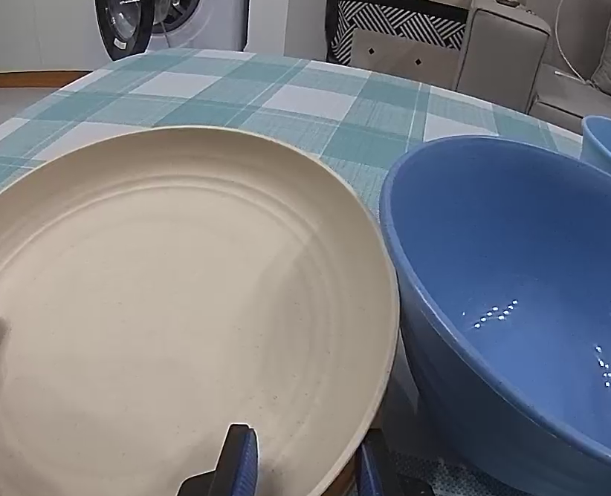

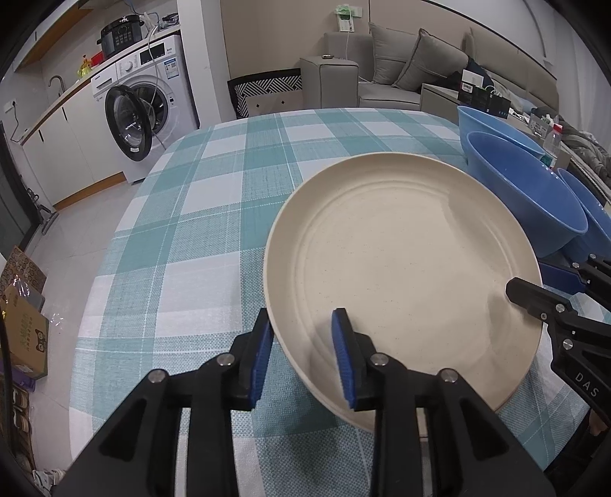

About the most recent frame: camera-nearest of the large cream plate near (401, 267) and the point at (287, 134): large cream plate near (401, 267)
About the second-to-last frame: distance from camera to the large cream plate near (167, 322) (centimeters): 17
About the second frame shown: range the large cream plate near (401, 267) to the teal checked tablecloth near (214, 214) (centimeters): 20
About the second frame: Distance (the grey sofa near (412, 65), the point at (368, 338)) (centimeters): 154
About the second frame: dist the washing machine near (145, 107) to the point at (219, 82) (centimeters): 47
